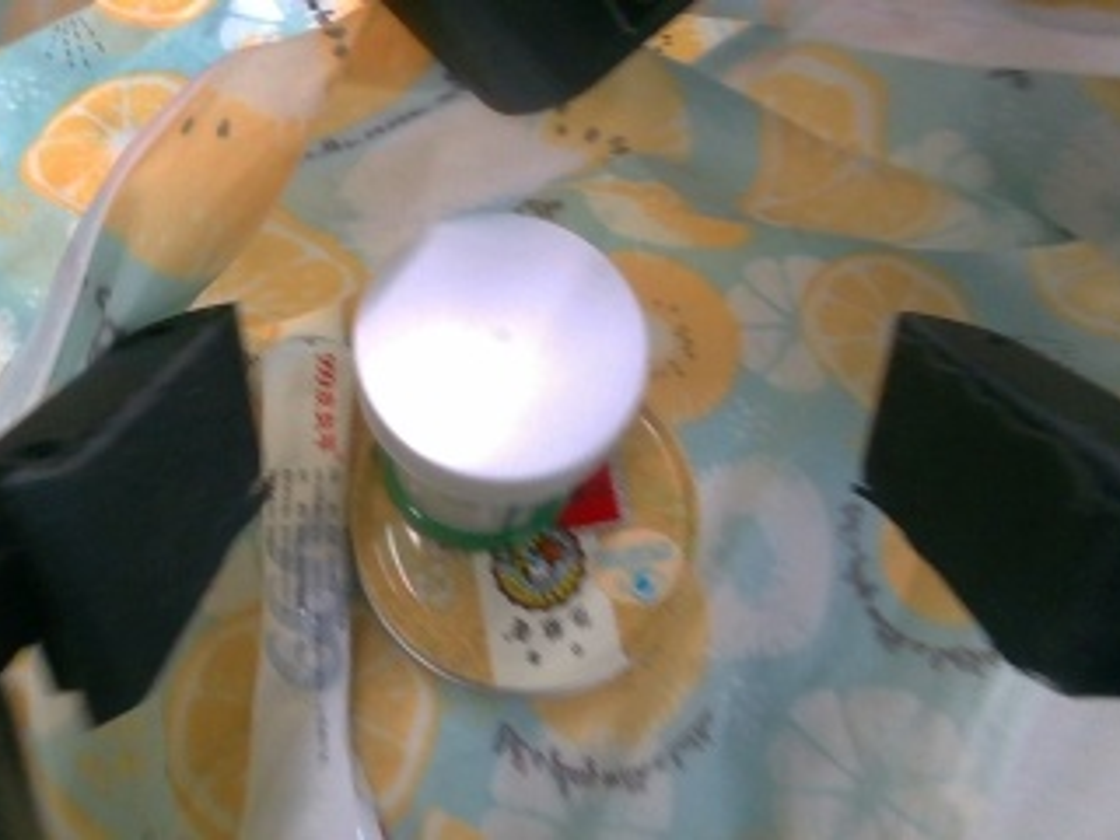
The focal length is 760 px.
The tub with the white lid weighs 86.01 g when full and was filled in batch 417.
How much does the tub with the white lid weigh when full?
86.01 g
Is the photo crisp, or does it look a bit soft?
a bit soft and blurry
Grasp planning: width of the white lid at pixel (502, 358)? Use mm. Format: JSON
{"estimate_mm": 44}
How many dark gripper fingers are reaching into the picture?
three
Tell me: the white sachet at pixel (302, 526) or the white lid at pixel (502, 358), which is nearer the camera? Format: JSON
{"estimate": "white lid"}
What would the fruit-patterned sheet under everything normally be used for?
It is normally used to cover and protect a surface such as a table.
